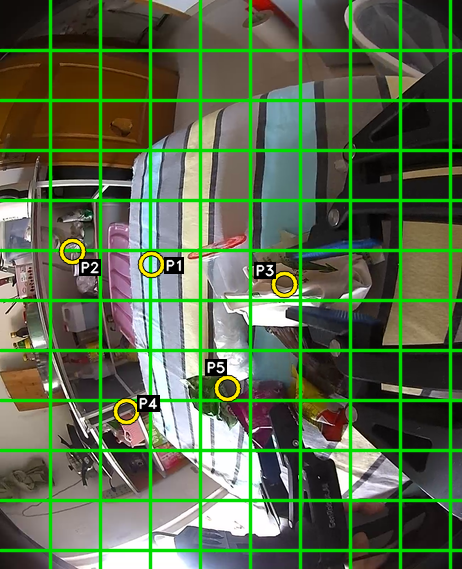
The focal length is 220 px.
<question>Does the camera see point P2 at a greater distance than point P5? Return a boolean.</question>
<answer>true</answer>
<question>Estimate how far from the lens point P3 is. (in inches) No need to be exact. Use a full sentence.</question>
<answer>In this image, the depth of point P3 is roughly 5 in.</answer>
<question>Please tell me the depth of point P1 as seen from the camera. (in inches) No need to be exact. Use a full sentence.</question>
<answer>The photo places point P1 at a depth of 11 in.</answer>
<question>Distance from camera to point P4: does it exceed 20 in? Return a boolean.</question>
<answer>true</answer>
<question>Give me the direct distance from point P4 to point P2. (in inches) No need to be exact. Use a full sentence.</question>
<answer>The straight-line distance between point P4 and point P2 is 33 in.</answer>
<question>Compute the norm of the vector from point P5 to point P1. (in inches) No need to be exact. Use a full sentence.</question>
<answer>Between point P5 and point P1, the distance is 7 in.</answer>
